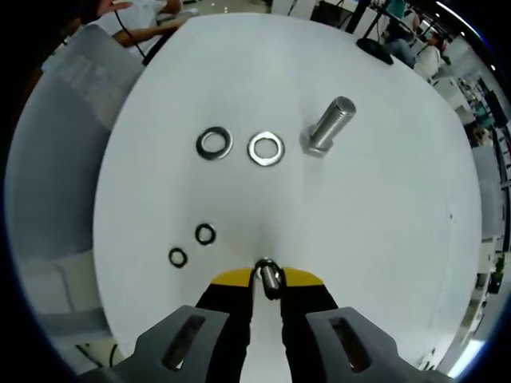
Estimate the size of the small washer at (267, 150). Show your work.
Actual span ~ 3.4 cm
Endpoints: (253, 136), (278, 161)
Span in the image = sqrt((278 - 253)**2 + (161 - 136)**2) = 35 px
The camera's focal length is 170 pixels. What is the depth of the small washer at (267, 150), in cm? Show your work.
Depth = focal length * actual span / span in the image = 170 * 3.4 / 35 = 16.5 cm
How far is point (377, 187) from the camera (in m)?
0.160
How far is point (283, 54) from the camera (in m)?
0.189
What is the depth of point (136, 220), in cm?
13.3
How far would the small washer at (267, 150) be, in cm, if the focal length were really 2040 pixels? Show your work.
Depth = focal length * actual span / span in the image = 2040 * 3.4 / 35 = 198.2 cm
